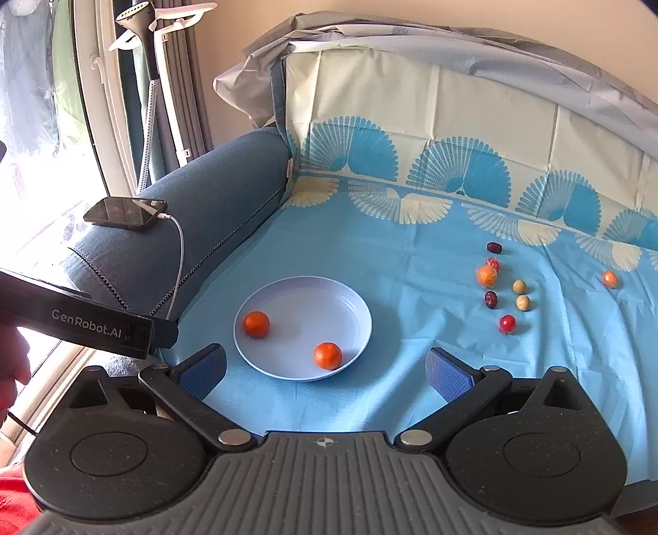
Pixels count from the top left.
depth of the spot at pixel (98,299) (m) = 0.33
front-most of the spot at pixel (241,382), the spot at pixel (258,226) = spot at pixel (241,382)
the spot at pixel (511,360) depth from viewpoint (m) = 0.38
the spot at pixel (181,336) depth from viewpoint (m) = 0.42
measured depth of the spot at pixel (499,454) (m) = 0.05
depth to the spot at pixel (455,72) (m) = 0.57
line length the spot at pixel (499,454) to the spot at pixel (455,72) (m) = 0.79
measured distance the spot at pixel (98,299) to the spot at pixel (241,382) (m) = 0.23
